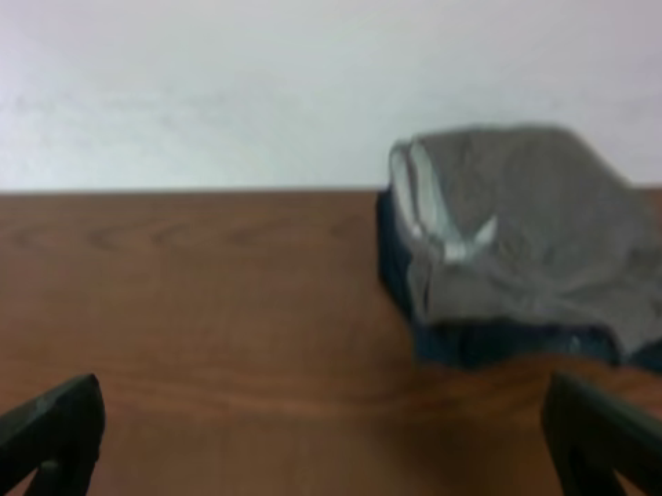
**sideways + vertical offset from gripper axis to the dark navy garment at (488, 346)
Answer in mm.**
Aligning the claw with the dark navy garment at (488, 346) in the end effector's frame takes 157 millimeters right and 188 millimeters down.

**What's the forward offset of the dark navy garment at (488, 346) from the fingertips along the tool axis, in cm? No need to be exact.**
Looks like 27 centimeters.

